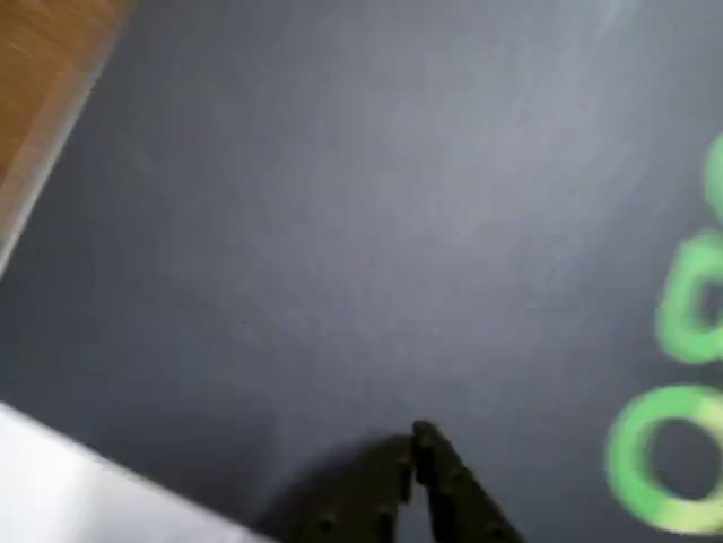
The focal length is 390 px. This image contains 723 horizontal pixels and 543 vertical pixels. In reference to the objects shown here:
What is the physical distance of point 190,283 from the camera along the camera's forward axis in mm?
105

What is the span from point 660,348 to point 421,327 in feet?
0.244

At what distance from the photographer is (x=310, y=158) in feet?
0.353

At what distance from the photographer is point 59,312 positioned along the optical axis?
0.103 m

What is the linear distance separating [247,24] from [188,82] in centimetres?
2.3

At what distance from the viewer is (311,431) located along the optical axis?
109 millimetres

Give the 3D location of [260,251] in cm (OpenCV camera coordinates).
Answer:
(-2.7, -0.7, 10.7)

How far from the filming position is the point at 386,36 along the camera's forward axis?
109mm

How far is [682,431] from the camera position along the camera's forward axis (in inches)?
4.77

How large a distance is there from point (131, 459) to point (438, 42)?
14.1cm

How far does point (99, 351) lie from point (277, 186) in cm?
6.4

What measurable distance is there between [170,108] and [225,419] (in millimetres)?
84

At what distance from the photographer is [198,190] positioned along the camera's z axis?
0.105 m

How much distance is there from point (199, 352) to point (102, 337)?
0.083 ft

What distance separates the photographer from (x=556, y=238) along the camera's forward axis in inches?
4.53

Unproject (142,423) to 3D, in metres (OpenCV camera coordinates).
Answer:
(-0.058, 0.039, 0.105)

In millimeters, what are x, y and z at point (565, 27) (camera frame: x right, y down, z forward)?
(60, -73, 114)

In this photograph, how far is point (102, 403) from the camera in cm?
10.4
